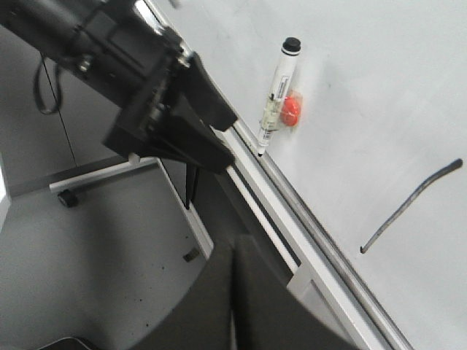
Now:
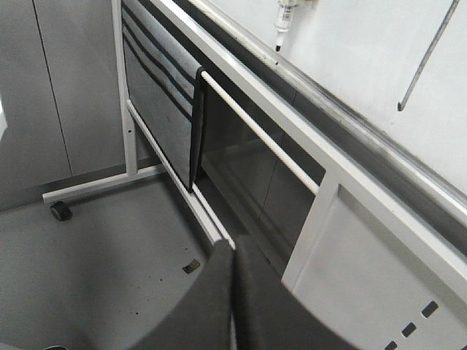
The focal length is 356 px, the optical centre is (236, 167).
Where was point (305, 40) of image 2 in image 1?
[285, 151]
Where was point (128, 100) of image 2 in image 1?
hidden
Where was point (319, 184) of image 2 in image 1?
[297, 266]
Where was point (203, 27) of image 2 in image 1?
hidden
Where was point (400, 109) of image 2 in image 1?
[362, 252]
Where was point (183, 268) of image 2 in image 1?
[183, 257]
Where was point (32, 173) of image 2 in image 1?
[38, 166]
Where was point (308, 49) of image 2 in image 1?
[287, 160]
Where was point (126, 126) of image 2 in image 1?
hidden
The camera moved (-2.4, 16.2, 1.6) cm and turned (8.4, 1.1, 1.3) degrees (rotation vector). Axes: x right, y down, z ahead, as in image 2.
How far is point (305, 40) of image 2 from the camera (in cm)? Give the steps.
Match in image 1: (285, 151)
Lens distortion: small
With the camera's turn undone = (285, 151) rotated by (-8.4, -1.1, -1.3) degrees = (278, 202)
Parallax in y = 202 - 40 = 162 px
Pixels from centre = 202 - 167 = 35 px
Depth = (focal length · move down - pixels from centre · move ahead) / parallax = (356 · 16.2 - 35 · 1.6) / 162 = (5767.2 - 56) / 162 = 5711.2 / 162 = 35.3 cm
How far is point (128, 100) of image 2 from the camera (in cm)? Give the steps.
Match in image 1: hidden, so can't triangulate
Depth ≈ 104.8 cm
